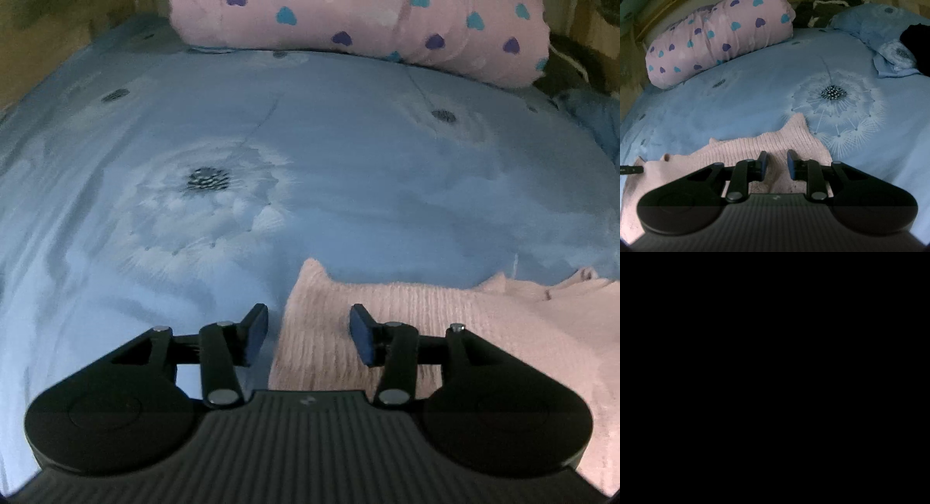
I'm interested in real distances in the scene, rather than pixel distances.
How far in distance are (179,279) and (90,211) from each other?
0.147 m

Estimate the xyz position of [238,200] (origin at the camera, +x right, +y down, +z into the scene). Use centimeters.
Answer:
(-6.1, -3.8, 24.2)

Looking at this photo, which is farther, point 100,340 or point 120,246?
point 120,246

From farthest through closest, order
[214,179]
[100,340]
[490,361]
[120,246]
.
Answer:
1. [214,179]
2. [120,246]
3. [100,340]
4. [490,361]

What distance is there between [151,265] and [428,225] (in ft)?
0.743

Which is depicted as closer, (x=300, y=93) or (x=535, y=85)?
(x=300, y=93)

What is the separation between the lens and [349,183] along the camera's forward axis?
26.2 cm

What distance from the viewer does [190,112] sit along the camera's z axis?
0.348 metres

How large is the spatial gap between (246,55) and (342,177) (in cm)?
44.5

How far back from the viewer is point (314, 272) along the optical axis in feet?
0.618

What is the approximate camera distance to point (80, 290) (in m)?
0.181

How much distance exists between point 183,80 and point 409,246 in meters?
0.478

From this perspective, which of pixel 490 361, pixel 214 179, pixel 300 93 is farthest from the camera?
pixel 300 93

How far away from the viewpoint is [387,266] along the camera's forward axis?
207mm

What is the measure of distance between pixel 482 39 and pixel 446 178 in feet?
1.382

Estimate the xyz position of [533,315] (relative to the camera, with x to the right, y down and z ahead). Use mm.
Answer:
(157, 51, 156)

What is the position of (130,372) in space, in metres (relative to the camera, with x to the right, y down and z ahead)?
(-0.047, 0.034, 0.061)

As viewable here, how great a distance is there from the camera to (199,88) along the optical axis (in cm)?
40.1

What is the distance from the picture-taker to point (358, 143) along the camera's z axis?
0.307 meters

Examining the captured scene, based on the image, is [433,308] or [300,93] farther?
[300,93]

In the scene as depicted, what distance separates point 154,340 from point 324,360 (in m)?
0.090

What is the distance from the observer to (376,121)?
0.345 meters

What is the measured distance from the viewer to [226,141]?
0.980 ft
